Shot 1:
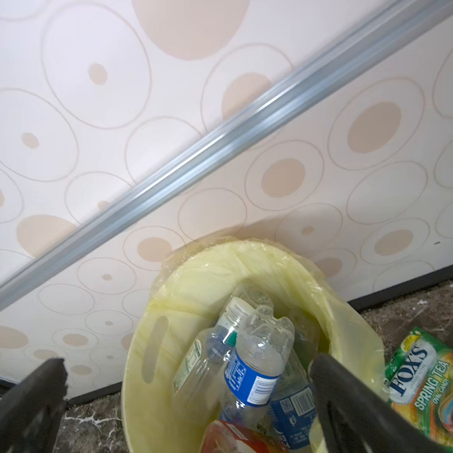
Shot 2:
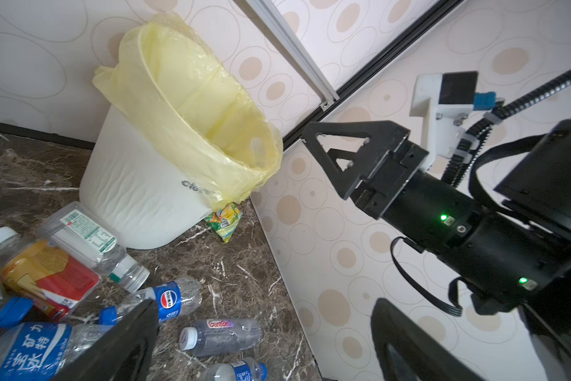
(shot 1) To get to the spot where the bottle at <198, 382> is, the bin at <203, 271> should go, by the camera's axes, 10 mm to the left, 131 mm down and 53 mm back.
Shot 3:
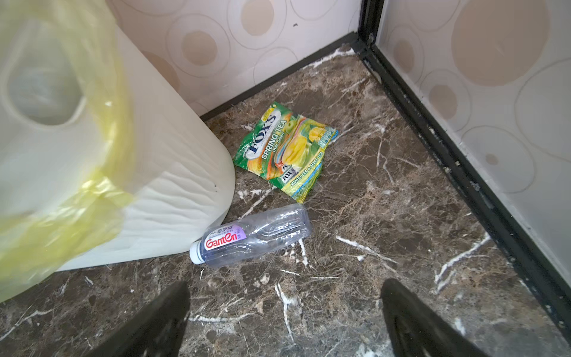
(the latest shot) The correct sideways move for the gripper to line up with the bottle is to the left.
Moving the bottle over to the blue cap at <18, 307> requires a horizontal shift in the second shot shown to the left.
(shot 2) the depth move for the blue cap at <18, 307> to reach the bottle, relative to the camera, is farther
